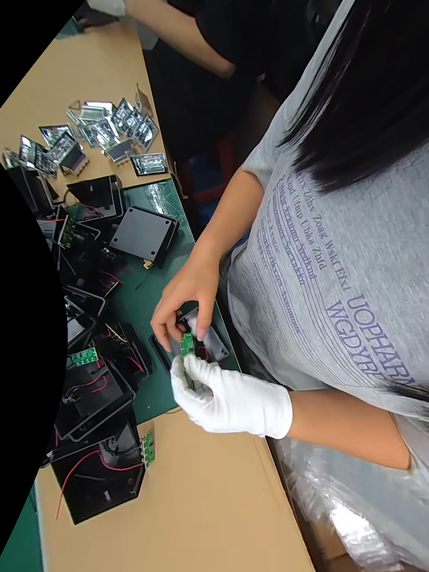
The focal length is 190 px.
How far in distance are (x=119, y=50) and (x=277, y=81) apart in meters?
0.81

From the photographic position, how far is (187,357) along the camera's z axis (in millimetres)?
234

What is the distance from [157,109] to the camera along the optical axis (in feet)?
2.51

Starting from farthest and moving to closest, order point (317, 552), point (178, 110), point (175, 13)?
point (178, 110)
point (317, 552)
point (175, 13)

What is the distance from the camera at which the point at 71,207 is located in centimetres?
39.1

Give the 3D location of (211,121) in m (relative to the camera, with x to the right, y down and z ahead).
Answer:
(-0.013, -0.757, 0.894)

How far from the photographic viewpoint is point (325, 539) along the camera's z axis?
0.55 m

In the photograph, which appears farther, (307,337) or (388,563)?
(388,563)

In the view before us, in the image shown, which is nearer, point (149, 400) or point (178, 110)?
point (149, 400)

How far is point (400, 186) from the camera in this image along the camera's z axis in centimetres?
13.8

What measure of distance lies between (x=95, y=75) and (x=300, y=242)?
852 millimetres

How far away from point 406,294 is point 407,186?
7.7 cm

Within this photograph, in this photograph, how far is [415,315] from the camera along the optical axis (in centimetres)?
14.0

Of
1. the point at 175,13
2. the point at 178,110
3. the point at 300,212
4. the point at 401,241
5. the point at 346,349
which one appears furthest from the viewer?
the point at 178,110

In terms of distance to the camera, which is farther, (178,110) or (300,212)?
(178,110)

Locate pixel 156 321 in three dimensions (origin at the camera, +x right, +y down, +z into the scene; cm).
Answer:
(-7.2, 4.4, 24.2)

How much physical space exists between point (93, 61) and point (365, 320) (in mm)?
899

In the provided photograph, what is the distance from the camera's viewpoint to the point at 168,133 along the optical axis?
2.914ft

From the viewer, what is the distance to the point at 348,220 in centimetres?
17.0

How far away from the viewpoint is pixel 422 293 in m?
0.14

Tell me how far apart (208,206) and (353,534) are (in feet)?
4.34

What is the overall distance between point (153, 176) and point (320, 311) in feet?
1.29

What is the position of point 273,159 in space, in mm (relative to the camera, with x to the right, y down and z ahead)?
(86, -185, 283)
